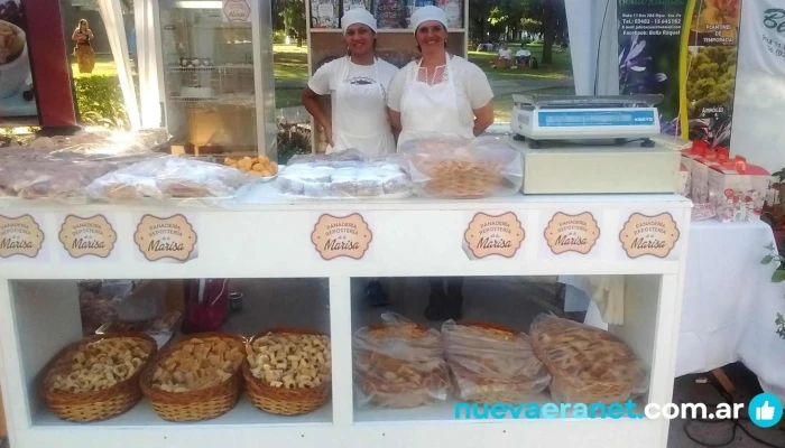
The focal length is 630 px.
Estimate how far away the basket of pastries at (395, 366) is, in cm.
184.7
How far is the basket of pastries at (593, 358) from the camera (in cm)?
180.3
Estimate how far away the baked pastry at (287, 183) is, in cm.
155.7
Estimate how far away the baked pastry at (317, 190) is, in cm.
151.5
